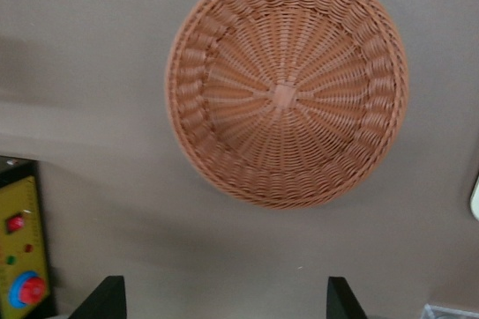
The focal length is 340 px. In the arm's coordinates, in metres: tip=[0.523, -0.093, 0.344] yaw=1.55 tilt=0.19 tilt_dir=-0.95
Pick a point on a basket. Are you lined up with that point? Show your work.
Basket: at (286, 70)
Where the gripper would land: (280, 144)
Error right in the picture ≈ 0.006 m
Error up in the picture ≈ 0.098 m
Picture right, in the arm's axes = (cos(yaw), sin(yaw)) = (cos(1.55), sin(1.55)) = (0.021, 1.000)
Picture up, in the arm's axes = (-sin(yaw), cos(yaw)) = (-1.000, 0.021)
Move = error right × picture right + error up × picture up = 0.006 × (0.021, 1.000) + 0.098 × (-1.000, 0.021) = (-0.098, 0.008) m
New position = tip + move = (0.523, -0.093) + (-0.098, 0.008) = (0.425, -0.085) m
Distance to move = √((-0.098)² + 0.008²) = 0.098 m
Lined up (within 0.02 m)? 0.098 ≥ 0.02, so no
